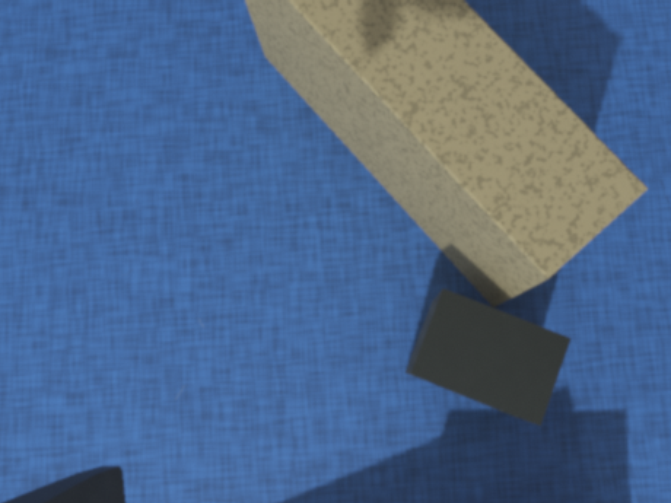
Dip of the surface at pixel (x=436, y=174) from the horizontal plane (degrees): 90
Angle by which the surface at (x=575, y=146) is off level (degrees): 0
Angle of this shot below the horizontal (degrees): 79
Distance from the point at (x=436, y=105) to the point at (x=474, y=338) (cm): 10
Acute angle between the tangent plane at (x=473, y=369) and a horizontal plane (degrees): 0
